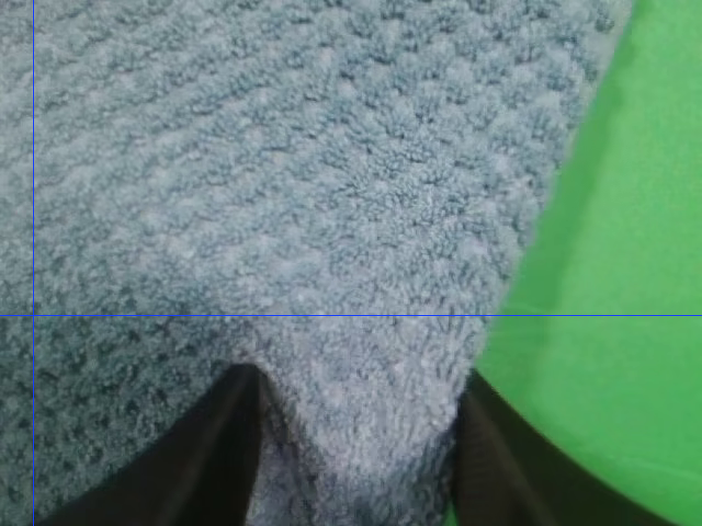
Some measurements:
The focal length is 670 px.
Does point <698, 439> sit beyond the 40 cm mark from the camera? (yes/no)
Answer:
No.
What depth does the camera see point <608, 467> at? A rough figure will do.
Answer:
20 cm.
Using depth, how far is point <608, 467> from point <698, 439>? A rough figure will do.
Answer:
3 cm.
